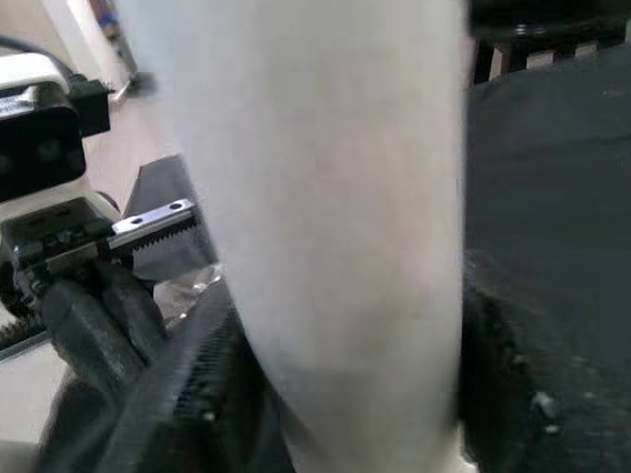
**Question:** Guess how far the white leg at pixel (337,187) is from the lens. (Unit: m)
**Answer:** Somewhere near 0.051 metres.

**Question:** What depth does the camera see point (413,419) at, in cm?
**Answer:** It's roughly 6.8 centimetres from the lens.

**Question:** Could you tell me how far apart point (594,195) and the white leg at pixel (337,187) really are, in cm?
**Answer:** That's roughly 29.6 centimetres.

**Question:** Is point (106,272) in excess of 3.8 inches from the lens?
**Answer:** Yes

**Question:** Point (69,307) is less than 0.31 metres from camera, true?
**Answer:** Yes

